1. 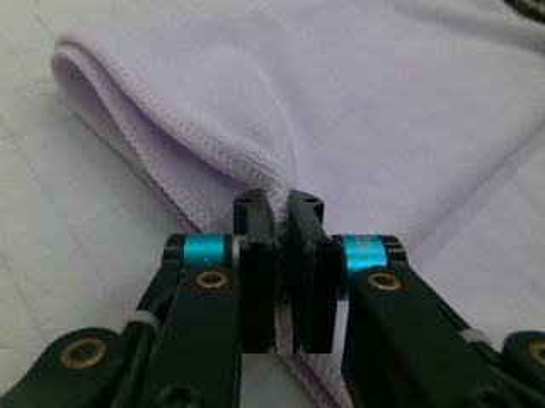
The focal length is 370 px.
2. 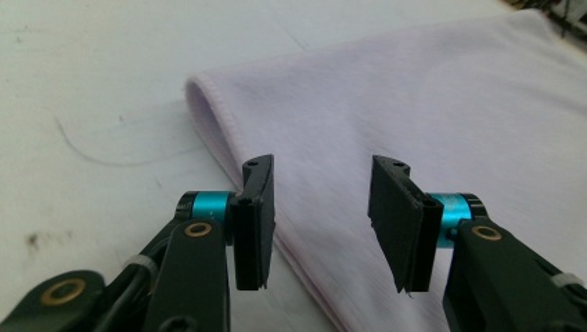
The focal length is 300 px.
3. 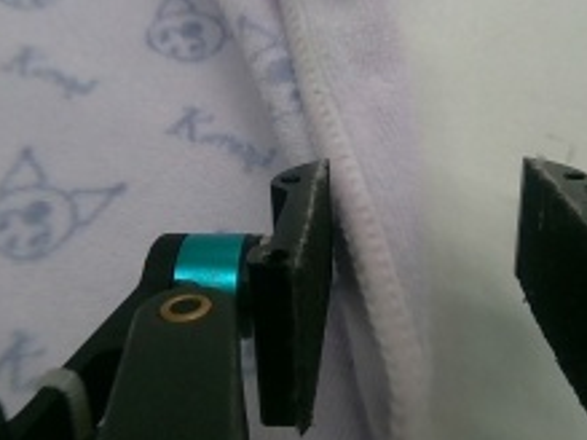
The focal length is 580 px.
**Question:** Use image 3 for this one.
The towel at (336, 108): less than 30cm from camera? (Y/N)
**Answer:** Y

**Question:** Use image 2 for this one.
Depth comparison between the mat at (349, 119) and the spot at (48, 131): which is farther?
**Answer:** It's the mat at (349, 119).

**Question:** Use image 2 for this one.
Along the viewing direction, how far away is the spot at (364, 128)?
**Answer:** Approximately 16.5cm.

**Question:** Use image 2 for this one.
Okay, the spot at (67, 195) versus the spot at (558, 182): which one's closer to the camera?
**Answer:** The spot at (67, 195) is nearer the lens.

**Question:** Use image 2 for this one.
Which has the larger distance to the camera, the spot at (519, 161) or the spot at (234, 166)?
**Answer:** Probably the spot at (519, 161).

